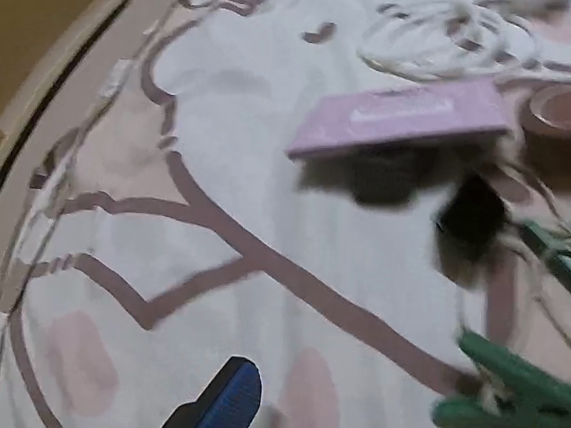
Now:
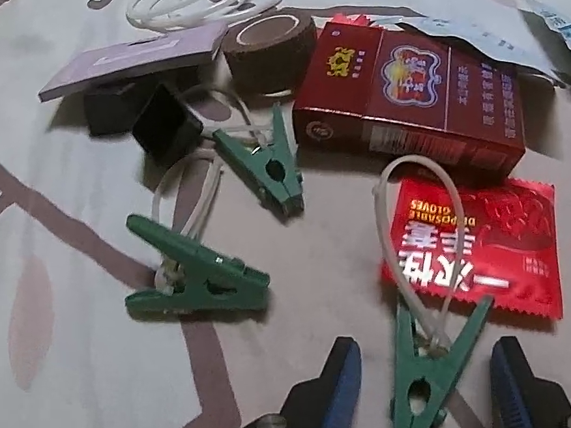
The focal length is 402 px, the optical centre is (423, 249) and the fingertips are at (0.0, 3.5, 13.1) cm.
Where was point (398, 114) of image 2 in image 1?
out of view
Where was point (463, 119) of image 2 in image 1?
out of view
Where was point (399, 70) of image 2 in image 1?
out of view
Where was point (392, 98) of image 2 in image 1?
out of view
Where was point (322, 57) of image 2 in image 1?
out of view
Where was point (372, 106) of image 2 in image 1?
out of view
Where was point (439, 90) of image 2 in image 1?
out of view
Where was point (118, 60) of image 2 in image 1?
[383, 120]
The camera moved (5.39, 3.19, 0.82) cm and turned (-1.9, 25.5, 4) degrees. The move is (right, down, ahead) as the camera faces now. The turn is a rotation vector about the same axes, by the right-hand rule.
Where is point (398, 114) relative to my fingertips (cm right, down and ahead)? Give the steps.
Match in image 1: out of view, so can't triangulate
Estimated depth ≈ 13.9 cm
Right of the camera ≈ -0.9 cm
Down from the camera ≈ -4.9 cm
Offset = (right, down, depth) − fingertips = (-0.9, -4.9, 13.9) − (0.0, 3.5, 13.1) = (-0.9, -8.4, 0.8) cm
Between the fingers? no
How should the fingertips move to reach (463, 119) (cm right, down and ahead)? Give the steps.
Match in image 1: out of view, so can't triangulate
Estimated depth ≈ 14.5 cm
Right of the camera ≈ 1.5 cm
Down from the camera ≈ -4.9 cm
Offset = (right, down, depth) − fingertips = (1.5, -4.9, 14.5) − (0.0, 3.5, 13.1) = (1.5, -8.4, 1.4) cm
Between the fingers? no
